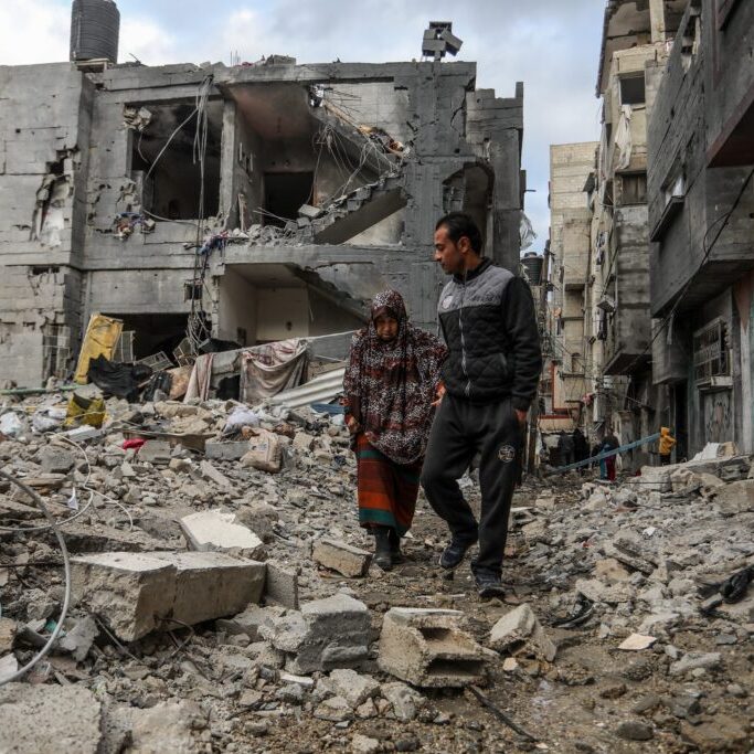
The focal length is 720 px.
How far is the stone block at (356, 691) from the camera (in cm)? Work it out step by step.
Edge pixels: (331, 688), (379, 688)
Real span ≈ 15.7 cm
Span in pixels = 379 − 331 = 48 px
Depth = focal length × real span / span in pixels = 720 × 15.7 / 48 = 235.5 cm
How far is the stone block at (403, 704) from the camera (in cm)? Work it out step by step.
Edge pixels: (380, 687), (419, 712)
Real span ≈ 14.6 cm
Span in pixels = √((419 − 380)² + (712 − 687)²) = 46 px
Depth = focal length × real span / span in pixels = 720 × 14.6 / 46 = 228.5 cm
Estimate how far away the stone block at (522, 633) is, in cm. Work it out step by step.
Edge pixels: (488, 644), (555, 645)
Real span ≈ 25.7 cm
Span in pixels = √((555 − 488)² + (645 − 644)²) = 67 px
Depth = focal length × real span / span in pixels = 720 × 25.7 / 67 = 276.2 cm
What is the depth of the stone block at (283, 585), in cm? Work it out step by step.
Edge pixels: (281, 563), (281, 606)
Real span ≈ 18.8 cm
Span in pixels = 606 − 563 = 43 px
Depth = focal length × real span / span in pixels = 720 × 18.8 / 43 = 314.8 cm
